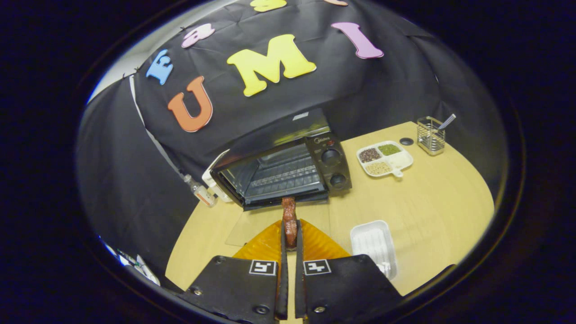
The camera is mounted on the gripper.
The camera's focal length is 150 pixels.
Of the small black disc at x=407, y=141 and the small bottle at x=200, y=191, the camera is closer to the small black disc.
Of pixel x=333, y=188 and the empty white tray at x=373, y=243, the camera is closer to the empty white tray at x=373, y=243.
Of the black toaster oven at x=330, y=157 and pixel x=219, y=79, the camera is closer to the black toaster oven at x=330, y=157.
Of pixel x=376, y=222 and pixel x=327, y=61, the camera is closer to pixel x=376, y=222.
